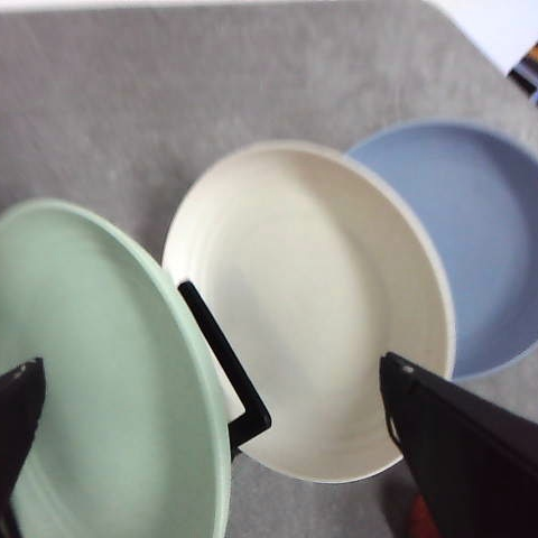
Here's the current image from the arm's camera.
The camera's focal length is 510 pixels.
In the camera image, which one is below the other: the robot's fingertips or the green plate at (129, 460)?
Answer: In the camera image, the green plate at (129, 460) is below the robot's fingertips.
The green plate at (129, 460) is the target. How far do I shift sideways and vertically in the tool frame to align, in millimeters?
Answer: It's 39mm left and 95mm down in the gripper's frame.
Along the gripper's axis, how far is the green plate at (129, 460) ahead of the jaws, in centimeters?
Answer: Approximately 7.7cm.
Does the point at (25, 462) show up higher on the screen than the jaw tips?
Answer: No.
